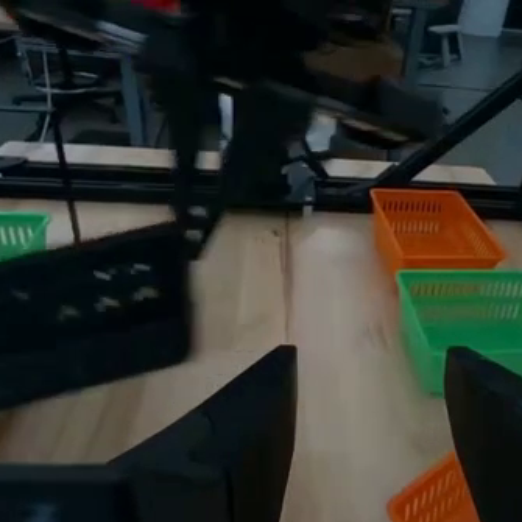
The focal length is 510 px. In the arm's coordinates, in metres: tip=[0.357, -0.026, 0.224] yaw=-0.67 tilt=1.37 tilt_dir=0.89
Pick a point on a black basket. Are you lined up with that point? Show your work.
Black basket: at (38, 326)
Where the gripper would land if it went straight down: below the image
Gap right in the image ≈ -0.104 m
Gap up in the image ≈ 0.048 m
Image right, in the arm's axes = (cos(yaw), sin(yaw)) = (cos(-0.67), sin(-0.67)) = (0.784, -0.621)
Image up, in the arm's axes = (-sin(yaw), cos(yaw)) = (0.621, 0.784)
Move = gap right * image right + gap up * image up = -0.104 * (0.784, -0.621) + 0.048 * (0.621, 0.784) = (-0.052, 0.102) m
New position = tip + move = (0.357, -0.026) + (-0.052, 0.102) = (0.305, 0.076) m
Length of the move = sqrt((-0.052)^2 + 0.102^2) = 0.114 m
Lined up (within 0.02 m)? 0.114 >= 0.02, so no
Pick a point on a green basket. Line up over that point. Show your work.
Green basket: at (497, 312)
Where the gripper would land if it went straight down: below the image
Gap right in the image ≈ 0.169 m
Gap up in the image ≈ 0.336 m
Image right, in the arm's axes = (cos(yaw), sin(yaw)) = (cos(-0.67), sin(-0.67)) = (0.784, -0.621)
Image up, in the arm's axes = (-sin(yaw), cos(yaw)) = (0.621, 0.784)
Move = gap right * image right + gap up * image up = 0.169 * (0.784, -0.621) + 0.336 * (0.621, 0.784) = (0.341, 0.158) m
New position = tip + move = (0.357, -0.026) + (0.341, 0.158) = (0.698, 0.132) m
Length of the move = sqrt(0.341^2 + 0.158^2) = 0.376 m
Lined up to begin with (within 0.02 m)? 0.376 >= 0.02, so no
